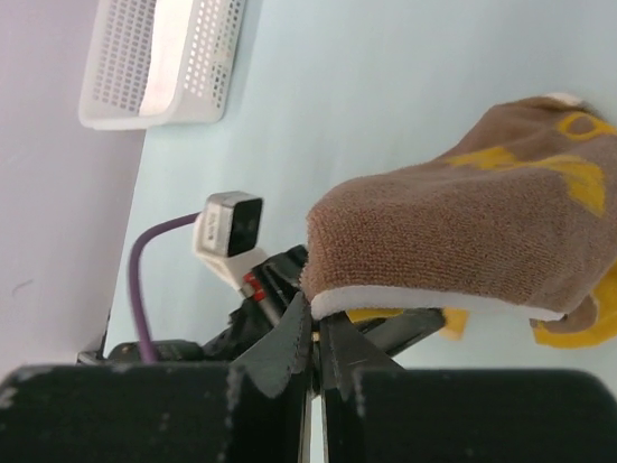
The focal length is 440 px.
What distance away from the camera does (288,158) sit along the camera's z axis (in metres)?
0.564

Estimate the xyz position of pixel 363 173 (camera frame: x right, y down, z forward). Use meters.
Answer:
(0.063, -0.067, 0.498)

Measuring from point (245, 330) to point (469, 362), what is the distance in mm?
215

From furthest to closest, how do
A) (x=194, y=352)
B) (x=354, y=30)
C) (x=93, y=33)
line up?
(x=93, y=33)
(x=354, y=30)
(x=194, y=352)

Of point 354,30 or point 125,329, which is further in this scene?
point 125,329

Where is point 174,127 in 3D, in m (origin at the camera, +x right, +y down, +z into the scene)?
(-0.208, -0.165, 0.705)

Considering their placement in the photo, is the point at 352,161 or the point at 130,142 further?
the point at 130,142

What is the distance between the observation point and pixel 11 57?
63.8cm

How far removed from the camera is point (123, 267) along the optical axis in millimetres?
738

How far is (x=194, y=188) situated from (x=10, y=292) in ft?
1.074

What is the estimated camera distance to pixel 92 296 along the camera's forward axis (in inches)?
30.87

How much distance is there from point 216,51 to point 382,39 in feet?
0.718

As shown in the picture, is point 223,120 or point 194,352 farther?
point 223,120

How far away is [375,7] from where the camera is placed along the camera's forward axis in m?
0.512

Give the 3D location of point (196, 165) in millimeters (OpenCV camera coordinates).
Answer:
(-162, -100, 663)

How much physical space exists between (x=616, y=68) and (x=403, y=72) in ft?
0.649

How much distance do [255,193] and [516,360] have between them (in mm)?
364

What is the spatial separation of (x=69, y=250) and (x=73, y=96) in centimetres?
24.4

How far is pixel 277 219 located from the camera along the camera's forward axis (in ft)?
1.840

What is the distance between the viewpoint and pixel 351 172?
508 millimetres

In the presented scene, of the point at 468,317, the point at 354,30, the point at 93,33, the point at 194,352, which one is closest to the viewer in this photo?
the point at 194,352

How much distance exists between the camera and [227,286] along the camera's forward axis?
1.950ft

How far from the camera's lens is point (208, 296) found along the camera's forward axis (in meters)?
0.613
